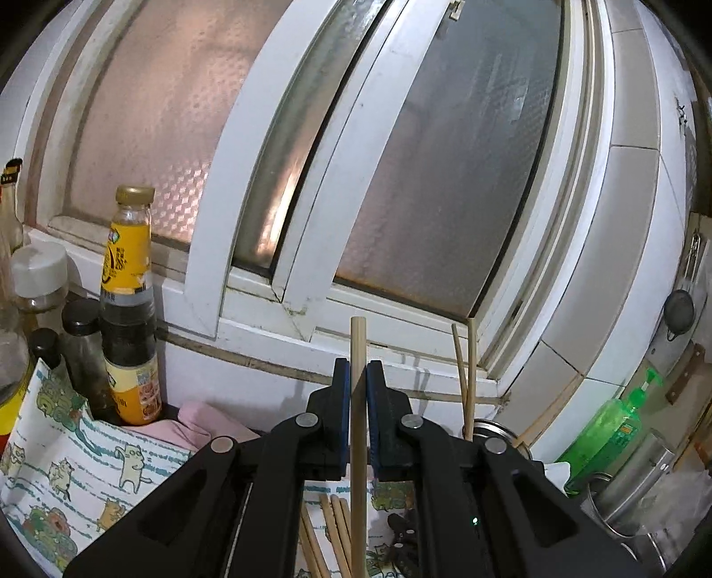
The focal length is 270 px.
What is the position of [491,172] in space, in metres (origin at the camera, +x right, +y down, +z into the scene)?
(0.187, -0.171, 0.312)

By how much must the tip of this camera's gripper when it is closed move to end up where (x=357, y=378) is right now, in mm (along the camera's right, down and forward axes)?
(1, 1, -12)

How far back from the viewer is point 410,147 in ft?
0.937

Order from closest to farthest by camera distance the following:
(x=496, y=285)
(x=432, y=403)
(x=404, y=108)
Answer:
(x=404, y=108) → (x=432, y=403) → (x=496, y=285)

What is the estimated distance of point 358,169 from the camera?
22.4 cm

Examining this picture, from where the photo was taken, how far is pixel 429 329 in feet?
1.186

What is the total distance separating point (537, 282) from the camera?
12.90 inches

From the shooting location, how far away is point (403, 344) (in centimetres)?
35.8

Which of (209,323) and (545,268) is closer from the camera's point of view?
(209,323)

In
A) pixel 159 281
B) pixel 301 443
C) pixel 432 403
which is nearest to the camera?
pixel 301 443

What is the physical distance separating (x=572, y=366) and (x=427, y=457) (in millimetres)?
333

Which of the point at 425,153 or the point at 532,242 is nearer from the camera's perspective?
the point at 425,153

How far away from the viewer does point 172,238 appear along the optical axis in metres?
0.244

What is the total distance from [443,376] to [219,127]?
15.09 inches

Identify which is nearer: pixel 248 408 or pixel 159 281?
pixel 159 281

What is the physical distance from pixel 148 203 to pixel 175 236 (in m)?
0.104

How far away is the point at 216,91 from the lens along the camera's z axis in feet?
0.636

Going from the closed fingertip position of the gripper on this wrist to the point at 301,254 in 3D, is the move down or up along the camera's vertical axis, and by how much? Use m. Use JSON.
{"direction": "up", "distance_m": 0.074}

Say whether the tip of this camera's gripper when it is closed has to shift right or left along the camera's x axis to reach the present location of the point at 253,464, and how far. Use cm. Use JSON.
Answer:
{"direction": "left", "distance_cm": 2.8}

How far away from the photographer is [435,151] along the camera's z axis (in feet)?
0.957

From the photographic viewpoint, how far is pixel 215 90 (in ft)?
0.632

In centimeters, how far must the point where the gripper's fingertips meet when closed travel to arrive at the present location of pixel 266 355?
16.7

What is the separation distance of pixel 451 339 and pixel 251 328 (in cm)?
27.2

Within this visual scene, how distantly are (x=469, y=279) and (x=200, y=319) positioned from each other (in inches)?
13.71

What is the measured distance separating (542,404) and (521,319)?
0.129m

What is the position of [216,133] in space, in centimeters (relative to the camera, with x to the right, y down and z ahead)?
(-14.1, -16.6, 21.5)

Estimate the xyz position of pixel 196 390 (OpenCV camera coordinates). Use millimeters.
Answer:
(-174, 102, 251)
